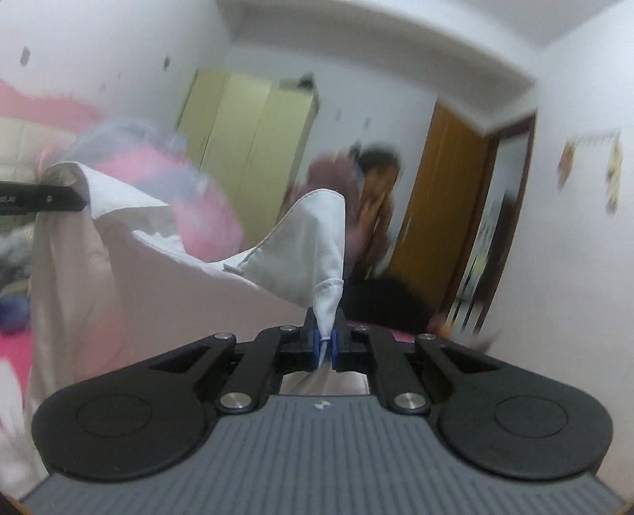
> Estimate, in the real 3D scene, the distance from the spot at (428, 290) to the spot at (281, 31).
2.90 metres
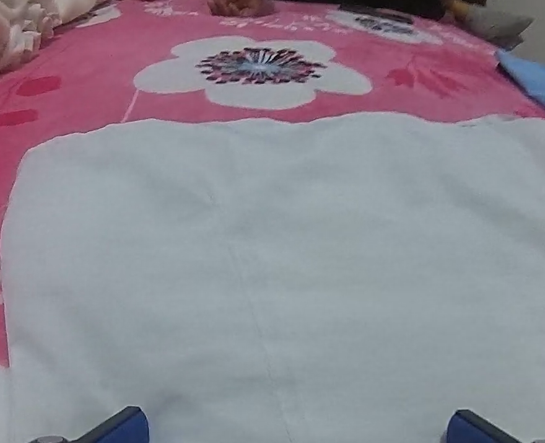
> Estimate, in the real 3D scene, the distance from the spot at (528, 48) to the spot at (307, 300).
1.98 metres
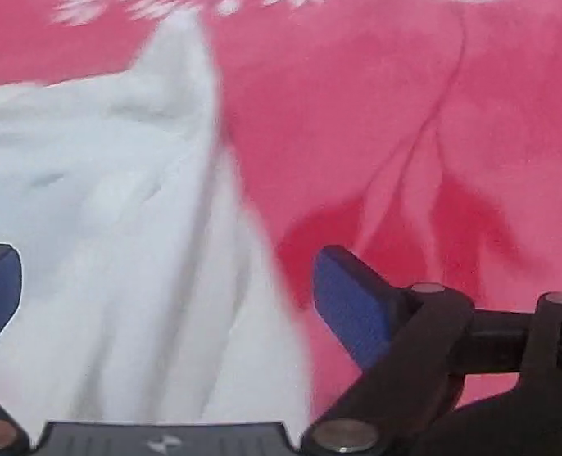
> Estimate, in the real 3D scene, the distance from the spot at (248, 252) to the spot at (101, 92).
0.15 metres
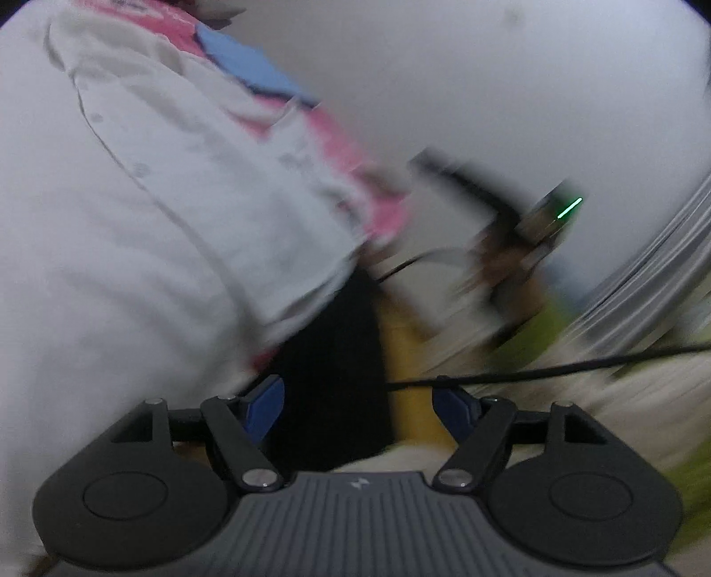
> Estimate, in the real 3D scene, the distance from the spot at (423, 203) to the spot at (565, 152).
0.77 metres
